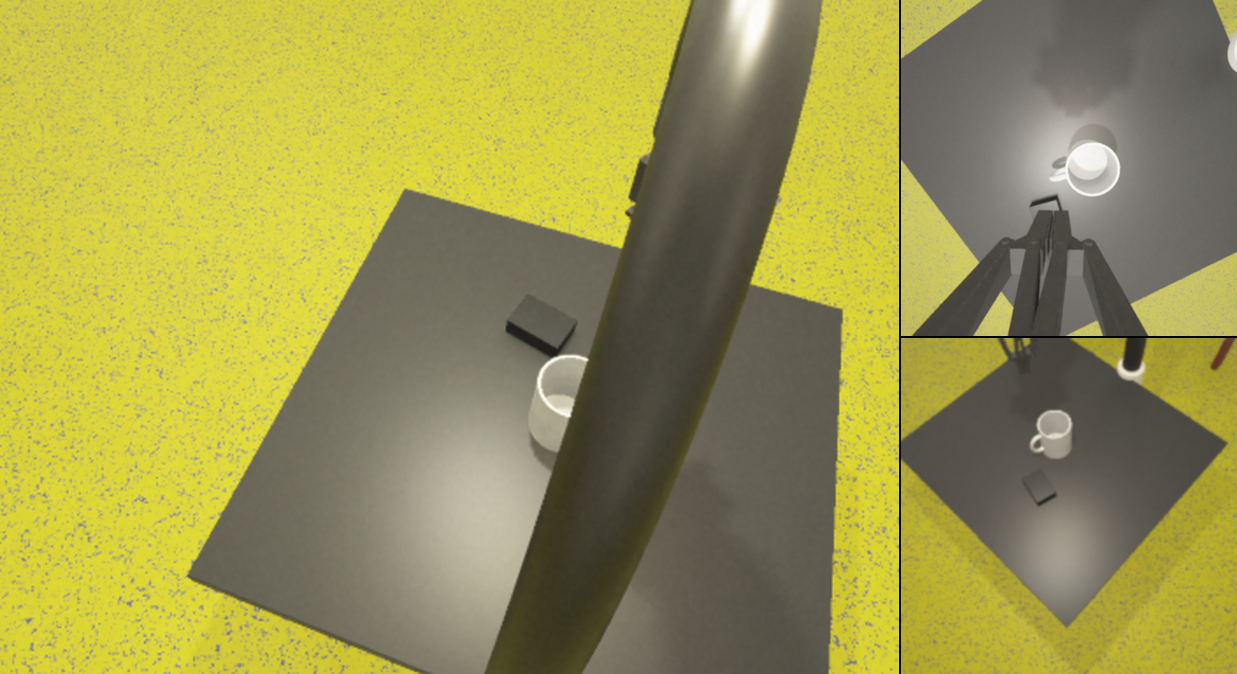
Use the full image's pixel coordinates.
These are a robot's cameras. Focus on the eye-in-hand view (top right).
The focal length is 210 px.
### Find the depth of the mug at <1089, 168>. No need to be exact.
18 inches.

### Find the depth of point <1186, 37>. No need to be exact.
16 inches.

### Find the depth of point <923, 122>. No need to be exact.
17 inches.

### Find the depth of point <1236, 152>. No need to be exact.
18 inches.

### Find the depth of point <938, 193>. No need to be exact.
18 inches.

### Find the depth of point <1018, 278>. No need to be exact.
20 inches.

